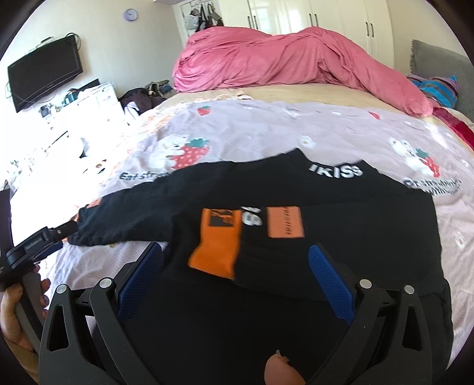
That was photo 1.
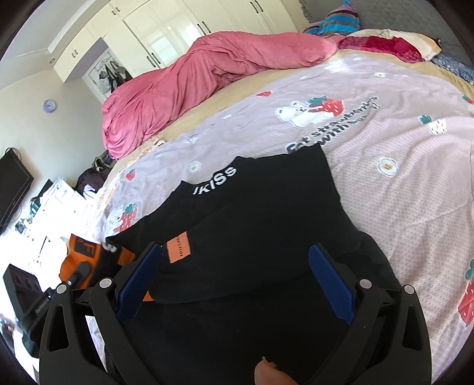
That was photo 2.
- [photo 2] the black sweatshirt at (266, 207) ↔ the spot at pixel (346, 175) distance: 0.120 m.
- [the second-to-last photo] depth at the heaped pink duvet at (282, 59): 0.790 m.
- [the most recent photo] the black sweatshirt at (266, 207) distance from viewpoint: 0.239 m.
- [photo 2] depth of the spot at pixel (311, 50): 0.599 m.
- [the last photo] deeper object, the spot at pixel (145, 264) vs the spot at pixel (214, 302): The spot at pixel (214, 302).
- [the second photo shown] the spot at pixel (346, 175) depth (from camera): 0.214 m.
